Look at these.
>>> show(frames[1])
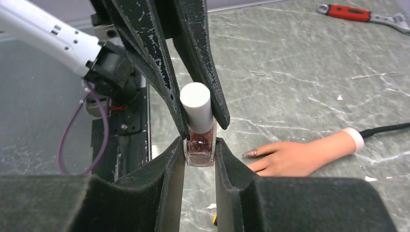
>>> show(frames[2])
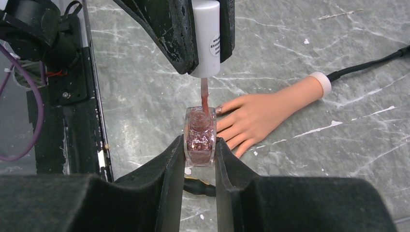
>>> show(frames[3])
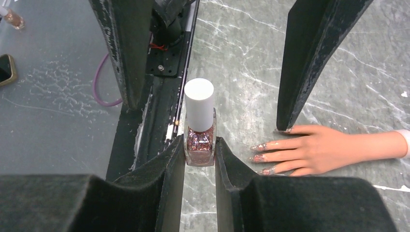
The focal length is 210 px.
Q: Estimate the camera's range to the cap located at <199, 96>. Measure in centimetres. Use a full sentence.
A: In this image, the depth of the cap located at <199, 96> is roughly 10.6 cm.
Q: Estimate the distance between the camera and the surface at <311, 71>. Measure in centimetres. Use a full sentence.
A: The surface at <311, 71> sits 9.4 cm from the camera.
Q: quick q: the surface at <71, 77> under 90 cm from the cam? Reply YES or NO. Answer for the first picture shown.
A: YES
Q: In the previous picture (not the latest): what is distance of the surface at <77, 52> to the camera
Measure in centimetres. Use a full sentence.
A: The distance between the lens and the surface at <77, 52> is 41.3 cm.
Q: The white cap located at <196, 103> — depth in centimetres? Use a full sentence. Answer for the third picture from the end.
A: Looking through the camera, the white cap located at <196, 103> is about 10.4 cm away.
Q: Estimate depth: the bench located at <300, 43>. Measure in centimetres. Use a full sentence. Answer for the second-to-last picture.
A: The scene depth at the bench located at <300, 43> is 43.6 cm.
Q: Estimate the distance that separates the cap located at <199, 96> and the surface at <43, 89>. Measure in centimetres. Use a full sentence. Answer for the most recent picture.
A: Measured point to point, the cap located at <199, 96> and the surface at <43, 89> are 52.9 cm apart.
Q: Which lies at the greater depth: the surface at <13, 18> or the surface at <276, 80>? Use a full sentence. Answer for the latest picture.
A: Given the surface at <13, 18> and the surface at <276, 80>, the farther one from the lens is the surface at <13, 18>.
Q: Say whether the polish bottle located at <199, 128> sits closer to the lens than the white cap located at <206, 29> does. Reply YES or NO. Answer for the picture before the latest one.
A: NO
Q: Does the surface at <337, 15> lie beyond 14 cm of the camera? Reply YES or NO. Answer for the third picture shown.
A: NO
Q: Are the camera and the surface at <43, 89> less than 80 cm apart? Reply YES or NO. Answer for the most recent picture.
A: YES
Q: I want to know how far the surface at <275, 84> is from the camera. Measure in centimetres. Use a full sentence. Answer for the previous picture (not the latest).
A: Relative to the camera, the surface at <275, 84> sits at a depth of 41.2 cm.
